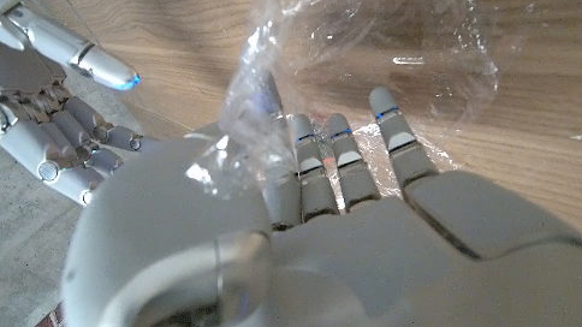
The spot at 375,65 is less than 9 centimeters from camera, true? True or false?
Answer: False.
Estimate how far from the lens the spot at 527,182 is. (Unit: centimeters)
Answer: ~18.5 centimeters.
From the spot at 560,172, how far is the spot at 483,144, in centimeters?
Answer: ~4.1 centimeters.
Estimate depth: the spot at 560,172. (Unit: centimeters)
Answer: ~16.8 centimeters.
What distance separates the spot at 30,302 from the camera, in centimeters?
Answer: ~81.0 centimeters.
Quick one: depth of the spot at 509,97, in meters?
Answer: ~0.157 meters.
